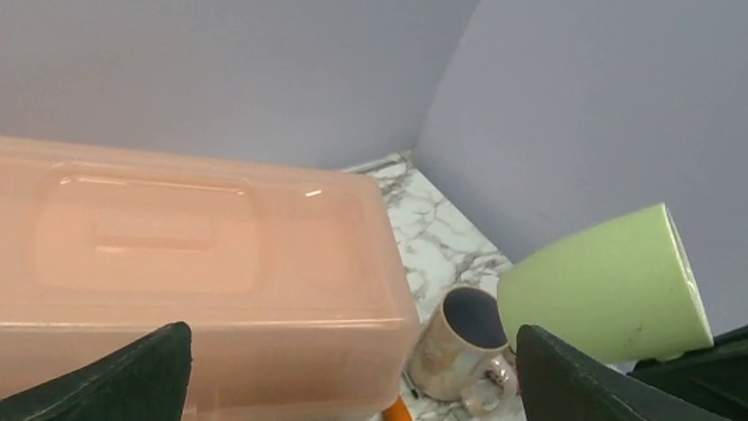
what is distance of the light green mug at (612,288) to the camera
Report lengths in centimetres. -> About 28.6 centimetres from the camera.
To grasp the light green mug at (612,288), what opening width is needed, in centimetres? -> It measures about 10.2 centimetres.
